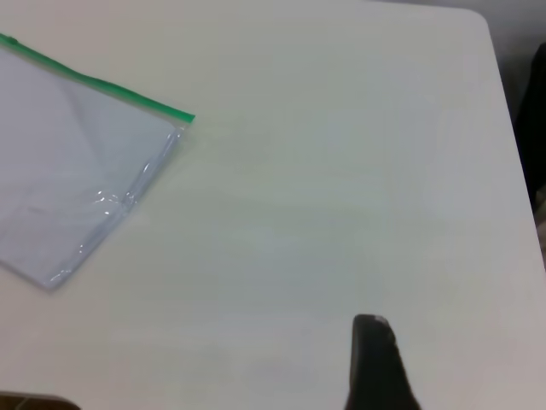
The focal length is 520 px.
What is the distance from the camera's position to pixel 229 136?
602 millimetres

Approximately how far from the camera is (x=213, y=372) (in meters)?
0.465

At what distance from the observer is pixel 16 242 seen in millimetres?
521

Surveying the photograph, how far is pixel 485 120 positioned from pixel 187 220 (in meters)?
0.377

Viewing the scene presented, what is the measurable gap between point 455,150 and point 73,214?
43.0 centimetres

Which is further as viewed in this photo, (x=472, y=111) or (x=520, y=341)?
(x=472, y=111)

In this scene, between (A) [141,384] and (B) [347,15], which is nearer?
(A) [141,384]

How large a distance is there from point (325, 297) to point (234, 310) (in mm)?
89

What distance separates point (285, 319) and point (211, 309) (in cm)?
7.1

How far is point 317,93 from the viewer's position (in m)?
0.644

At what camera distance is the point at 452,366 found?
47.7cm

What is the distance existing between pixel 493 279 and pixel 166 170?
14.13 inches

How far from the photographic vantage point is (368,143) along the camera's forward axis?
1.989 feet

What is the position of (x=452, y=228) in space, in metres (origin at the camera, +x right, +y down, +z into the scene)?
(0.195, 0.020, 0.552)

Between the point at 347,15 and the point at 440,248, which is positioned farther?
the point at 347,15

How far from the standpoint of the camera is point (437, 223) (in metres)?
0.554

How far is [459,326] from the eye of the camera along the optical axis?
49.7 centimetres

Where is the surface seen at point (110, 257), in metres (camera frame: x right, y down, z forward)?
(-0.157, 0.048, 0.518)

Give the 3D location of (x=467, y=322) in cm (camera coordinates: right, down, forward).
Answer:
(18.9, 10.8, 49.9)

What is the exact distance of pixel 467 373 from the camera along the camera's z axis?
0.474 metres

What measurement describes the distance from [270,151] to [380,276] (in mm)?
188
